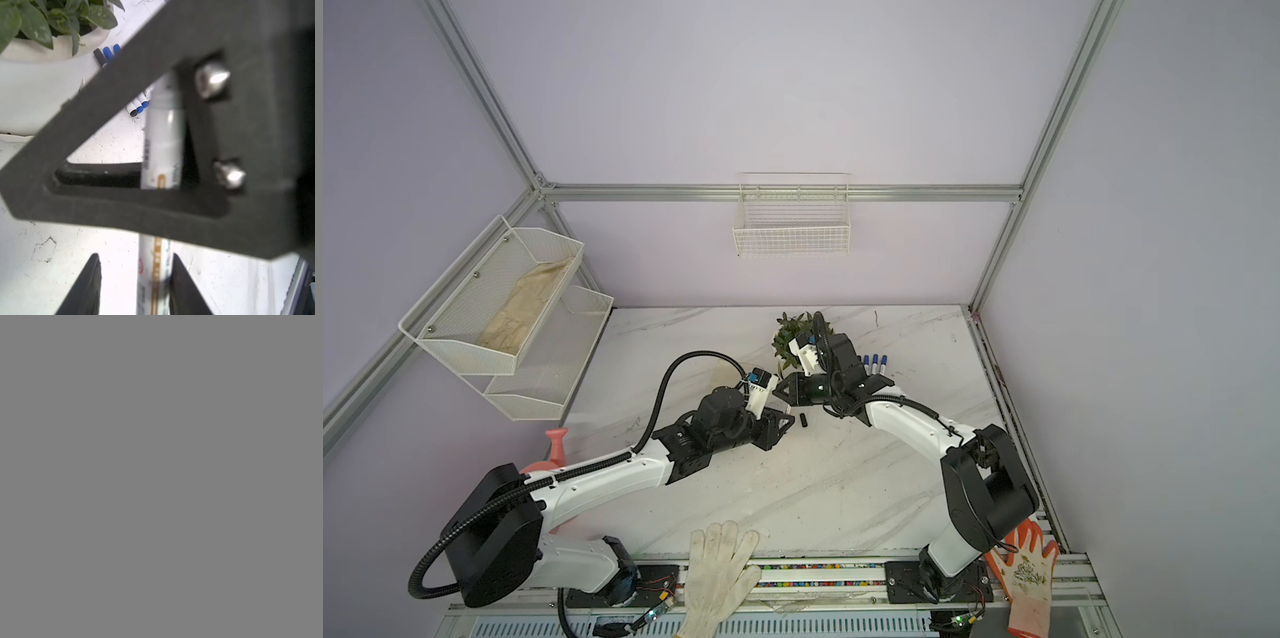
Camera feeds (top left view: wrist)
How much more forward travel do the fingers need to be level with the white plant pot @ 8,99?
Ignoring sideways offset, the white plant pot @ 8,99 is ahead of the fingertips along the tool axis by 117 mm.
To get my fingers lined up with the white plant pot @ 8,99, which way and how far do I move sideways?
To be in line with the white plant pot @ 8,99, the fingertips should slide 112 mm to the left.
